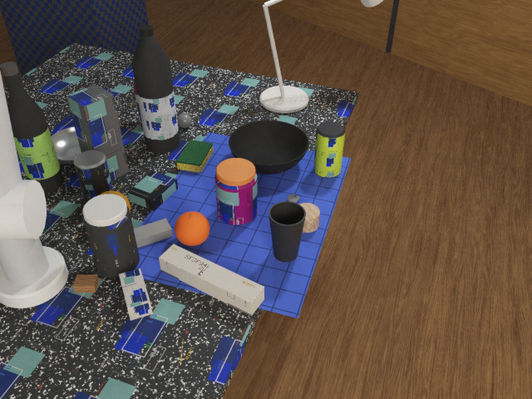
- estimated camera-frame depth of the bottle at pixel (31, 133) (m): 1.12
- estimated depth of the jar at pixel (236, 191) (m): 1.07
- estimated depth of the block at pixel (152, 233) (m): 1.09
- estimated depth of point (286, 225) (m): 0.98
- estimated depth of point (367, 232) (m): 2.17
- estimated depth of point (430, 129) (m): 2.77
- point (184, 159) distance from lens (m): 1.28
